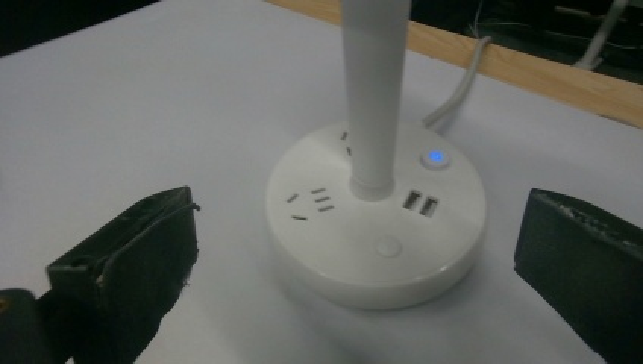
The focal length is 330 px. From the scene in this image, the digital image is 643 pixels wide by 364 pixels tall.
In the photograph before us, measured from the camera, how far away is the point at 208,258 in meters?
0.188

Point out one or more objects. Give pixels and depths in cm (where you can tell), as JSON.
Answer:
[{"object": "thin white pole", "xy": [372, 91], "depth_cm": 12.5}, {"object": "blue light", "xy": [434, 158], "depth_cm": 18.2}, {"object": "plain round button", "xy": [388, 246], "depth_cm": 15.1}, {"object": "white cord", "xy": [466, 82]}]

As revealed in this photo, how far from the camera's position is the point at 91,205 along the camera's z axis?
223 mm

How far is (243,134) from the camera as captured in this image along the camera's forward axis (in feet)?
0.857

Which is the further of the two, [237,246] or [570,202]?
[237,246]

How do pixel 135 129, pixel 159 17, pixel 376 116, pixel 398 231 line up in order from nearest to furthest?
pixel 376 116 < pixel 398 231 < pixel 135 129 < pixel 159 17

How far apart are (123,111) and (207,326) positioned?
226mm

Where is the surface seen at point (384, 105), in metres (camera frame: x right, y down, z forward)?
(0.025, -0.030, 0.130)

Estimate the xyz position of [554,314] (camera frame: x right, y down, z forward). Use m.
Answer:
(0.109, 0.062, 0.153)

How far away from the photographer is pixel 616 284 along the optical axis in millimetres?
63

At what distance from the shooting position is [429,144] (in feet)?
0.633

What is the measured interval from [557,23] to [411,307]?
2178 millimetres

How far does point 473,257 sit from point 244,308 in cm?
11.4

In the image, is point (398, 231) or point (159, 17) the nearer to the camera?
point (398, 231)

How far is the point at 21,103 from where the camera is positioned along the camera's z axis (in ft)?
1.042

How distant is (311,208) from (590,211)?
117mm

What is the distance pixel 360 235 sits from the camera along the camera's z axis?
0.156 metres

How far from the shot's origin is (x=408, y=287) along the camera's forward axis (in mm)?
141
